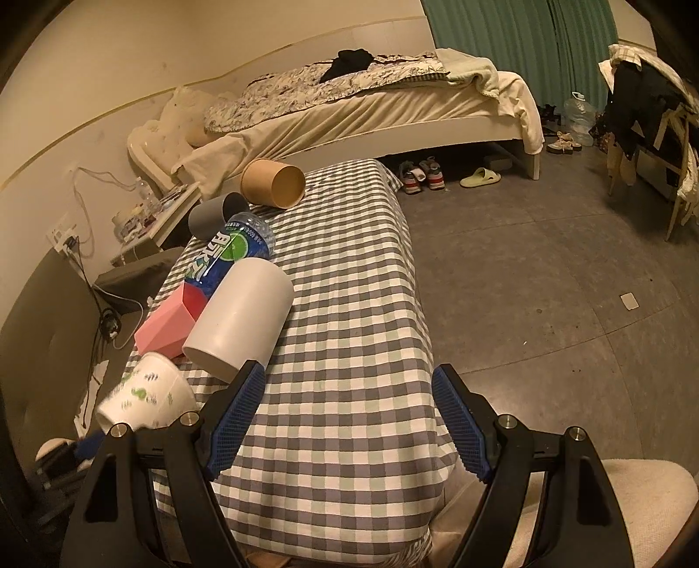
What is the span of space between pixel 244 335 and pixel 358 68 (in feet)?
5.877

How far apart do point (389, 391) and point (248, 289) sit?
131 millimetres

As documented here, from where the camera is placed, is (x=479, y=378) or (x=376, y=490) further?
(x=479, y=378)

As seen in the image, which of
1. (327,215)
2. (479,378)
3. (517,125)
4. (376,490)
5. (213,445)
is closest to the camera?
(213,445)

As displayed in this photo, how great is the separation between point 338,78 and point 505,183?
1.017 metres

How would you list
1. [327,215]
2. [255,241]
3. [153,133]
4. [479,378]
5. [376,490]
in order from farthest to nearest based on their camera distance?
1. [153,133]
2. [479,378]
3. [327,215]
4. [255,241]
5. [376,490]

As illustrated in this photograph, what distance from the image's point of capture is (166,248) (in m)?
1.007

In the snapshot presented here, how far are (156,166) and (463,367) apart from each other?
5.587 feet

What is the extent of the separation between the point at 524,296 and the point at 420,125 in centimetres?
84.1

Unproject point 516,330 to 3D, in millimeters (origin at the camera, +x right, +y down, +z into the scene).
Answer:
(487, 107, 673)

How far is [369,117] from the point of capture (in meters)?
1.014

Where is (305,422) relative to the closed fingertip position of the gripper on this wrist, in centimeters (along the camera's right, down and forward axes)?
(-3.3, 5.8, 5.0)

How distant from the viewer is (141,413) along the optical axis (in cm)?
13.5

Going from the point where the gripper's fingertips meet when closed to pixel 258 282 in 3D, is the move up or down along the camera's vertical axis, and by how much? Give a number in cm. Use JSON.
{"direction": "up", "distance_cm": 4.6}

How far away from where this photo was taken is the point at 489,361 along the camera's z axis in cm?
64.3

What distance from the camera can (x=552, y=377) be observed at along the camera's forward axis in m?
0.545

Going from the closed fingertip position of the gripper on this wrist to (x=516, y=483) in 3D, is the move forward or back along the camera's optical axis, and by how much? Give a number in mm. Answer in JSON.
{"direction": "back", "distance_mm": 84}

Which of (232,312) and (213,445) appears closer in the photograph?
(213,445)

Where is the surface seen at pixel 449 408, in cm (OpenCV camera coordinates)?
(3.8, 4.4, 9.1)

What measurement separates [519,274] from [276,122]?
1207mm

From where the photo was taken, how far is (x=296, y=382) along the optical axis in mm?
205

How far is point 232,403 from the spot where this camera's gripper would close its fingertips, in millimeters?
63

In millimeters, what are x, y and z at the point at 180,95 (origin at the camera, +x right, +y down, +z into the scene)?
(-1232, -1438, 1262)

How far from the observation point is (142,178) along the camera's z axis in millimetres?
1094

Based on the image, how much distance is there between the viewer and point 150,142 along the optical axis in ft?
3.360

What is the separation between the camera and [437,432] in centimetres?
15.9
